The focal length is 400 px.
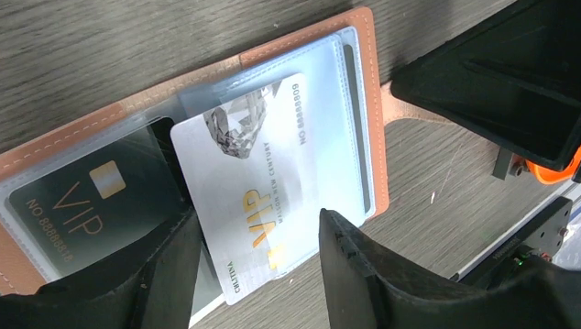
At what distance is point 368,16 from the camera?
0.536ft

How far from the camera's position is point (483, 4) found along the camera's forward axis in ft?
0.710

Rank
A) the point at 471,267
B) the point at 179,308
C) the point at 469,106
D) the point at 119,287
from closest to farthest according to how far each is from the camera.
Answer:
1. the point at 119,287
2. the point at 179,308
3. the point at 469,106
4. the point at 471,267

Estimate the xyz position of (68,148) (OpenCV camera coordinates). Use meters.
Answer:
(-0.067, -0.005, 0.116)

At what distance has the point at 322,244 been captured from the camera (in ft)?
0.458

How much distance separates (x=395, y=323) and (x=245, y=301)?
0.463 feet

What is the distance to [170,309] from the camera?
10.0cm

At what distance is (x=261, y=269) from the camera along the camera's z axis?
0.551 feet

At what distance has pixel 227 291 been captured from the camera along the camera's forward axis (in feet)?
0.528

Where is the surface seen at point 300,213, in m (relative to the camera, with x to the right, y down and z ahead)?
(0.004, 0.021, 0.170)

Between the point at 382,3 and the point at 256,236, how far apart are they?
114 mm

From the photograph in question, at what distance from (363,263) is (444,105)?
110mm

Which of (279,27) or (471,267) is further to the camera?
(471,267)

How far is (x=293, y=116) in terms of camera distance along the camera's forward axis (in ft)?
0.493

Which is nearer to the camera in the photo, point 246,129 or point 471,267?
point 246,129

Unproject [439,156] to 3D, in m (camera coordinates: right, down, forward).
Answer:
(0.090, -0.005, 0.247)

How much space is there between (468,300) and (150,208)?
0.113 metres

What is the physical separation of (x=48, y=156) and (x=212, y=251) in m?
0.065

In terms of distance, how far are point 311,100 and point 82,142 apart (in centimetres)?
8.2

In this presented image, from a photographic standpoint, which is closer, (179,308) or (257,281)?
(179,308)

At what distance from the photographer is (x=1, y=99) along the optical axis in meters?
0.105

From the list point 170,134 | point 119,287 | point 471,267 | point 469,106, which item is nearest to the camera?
point 119,287

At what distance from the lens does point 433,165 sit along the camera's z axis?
247 mm
